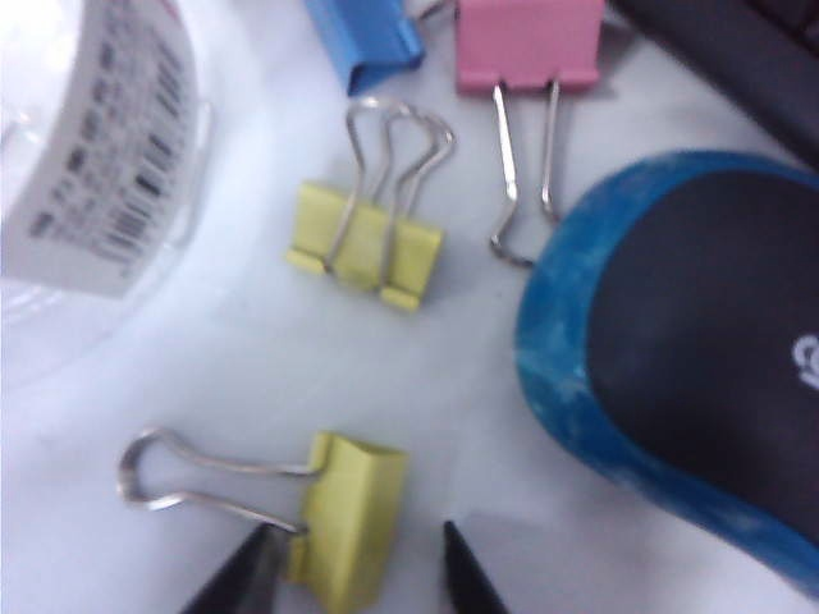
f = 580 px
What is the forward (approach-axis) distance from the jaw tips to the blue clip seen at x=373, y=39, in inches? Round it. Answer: 2 inches
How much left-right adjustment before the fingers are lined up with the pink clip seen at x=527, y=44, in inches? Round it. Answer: 1 inch to the right
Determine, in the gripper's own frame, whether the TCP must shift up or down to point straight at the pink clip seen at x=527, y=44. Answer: Up
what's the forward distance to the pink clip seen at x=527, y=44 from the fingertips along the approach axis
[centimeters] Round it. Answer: 5 centimeters
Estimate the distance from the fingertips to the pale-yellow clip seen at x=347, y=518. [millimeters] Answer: 3 millimeters
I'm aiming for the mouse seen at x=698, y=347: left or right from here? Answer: Right
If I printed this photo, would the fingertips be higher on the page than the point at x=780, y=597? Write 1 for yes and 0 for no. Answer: 1
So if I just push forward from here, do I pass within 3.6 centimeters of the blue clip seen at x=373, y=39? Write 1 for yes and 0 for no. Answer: 0
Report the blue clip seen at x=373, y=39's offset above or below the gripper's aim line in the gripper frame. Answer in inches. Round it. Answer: Up by 3 inches
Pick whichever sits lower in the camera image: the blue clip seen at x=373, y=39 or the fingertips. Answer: The fingertips
